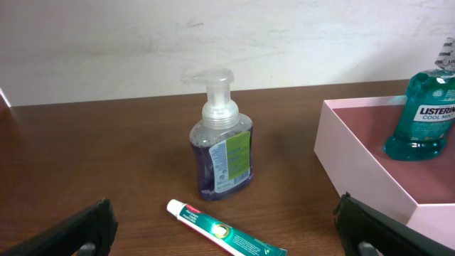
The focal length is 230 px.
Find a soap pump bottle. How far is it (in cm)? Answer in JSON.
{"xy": [222, 132], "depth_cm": 25.5}
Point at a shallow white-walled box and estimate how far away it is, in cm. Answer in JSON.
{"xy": [352, 141], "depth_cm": 25.9}
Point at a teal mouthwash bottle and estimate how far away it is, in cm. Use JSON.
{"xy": [416, 143], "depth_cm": 32.8}
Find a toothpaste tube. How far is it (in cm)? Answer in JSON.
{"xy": [236, 242], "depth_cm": 24.0}
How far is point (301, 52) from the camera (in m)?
0.575
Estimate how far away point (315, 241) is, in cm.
25.2
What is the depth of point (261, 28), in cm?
54.0
